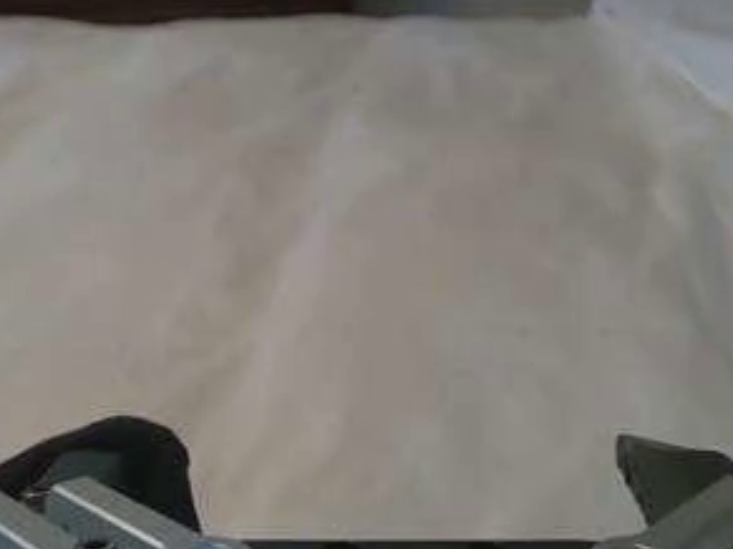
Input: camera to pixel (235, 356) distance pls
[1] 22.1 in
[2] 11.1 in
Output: 1
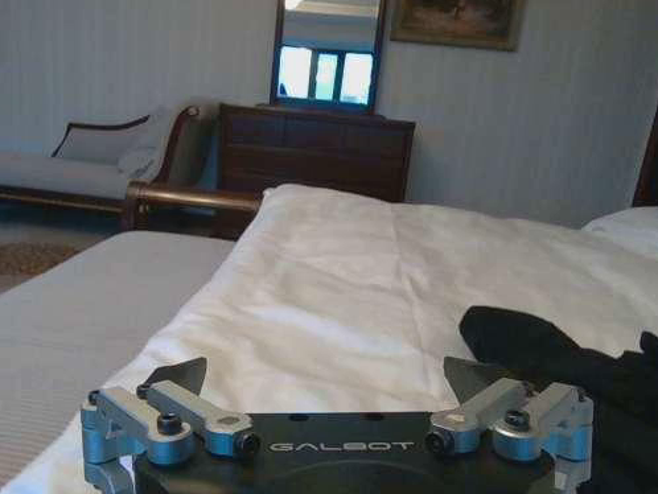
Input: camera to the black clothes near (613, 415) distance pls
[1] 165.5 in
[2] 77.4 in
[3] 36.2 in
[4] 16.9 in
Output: 4
